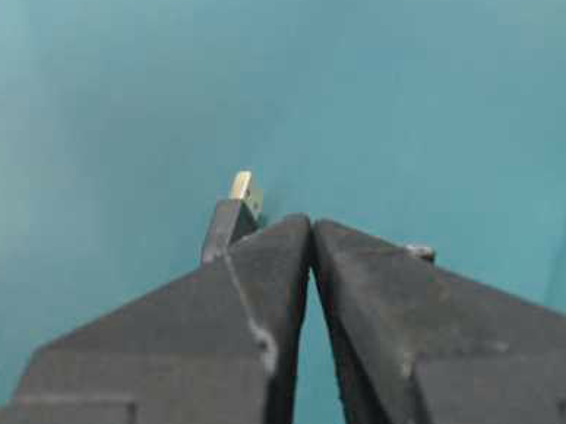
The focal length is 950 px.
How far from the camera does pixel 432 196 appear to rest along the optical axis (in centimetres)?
30.2

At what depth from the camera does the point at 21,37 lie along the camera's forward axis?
0.307 meters

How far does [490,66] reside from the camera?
34.4 centimetres

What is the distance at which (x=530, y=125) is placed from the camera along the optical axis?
0.330 meters

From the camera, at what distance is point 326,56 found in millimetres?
330

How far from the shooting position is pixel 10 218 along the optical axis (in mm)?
263

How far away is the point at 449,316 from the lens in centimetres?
10.0

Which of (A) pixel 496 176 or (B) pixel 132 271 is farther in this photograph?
(A) pixel 496 176

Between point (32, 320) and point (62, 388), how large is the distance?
170mm

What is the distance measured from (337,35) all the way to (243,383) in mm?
266

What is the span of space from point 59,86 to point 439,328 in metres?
0.223

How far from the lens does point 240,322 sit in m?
0.098

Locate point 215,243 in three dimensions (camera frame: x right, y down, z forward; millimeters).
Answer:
(-18, 8, 252)

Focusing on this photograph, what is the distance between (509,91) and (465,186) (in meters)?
0.051

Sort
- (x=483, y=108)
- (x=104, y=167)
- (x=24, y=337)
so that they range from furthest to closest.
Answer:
(x=483, y=108)
(x=104, y=167)
(x=24, y=337)

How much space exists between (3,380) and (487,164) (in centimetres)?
16.9

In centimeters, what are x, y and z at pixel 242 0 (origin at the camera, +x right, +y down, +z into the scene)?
(-1.5, -7.5, 33.8)

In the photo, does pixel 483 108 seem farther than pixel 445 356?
Yes

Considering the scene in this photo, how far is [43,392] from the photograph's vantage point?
0.082m

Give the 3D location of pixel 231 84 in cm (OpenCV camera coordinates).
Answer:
(-1.7, -4.2, 31.3)

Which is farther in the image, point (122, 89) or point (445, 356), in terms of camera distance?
point (122, 89)

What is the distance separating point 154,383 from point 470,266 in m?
0.216

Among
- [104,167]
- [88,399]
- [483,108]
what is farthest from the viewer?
[483,108]
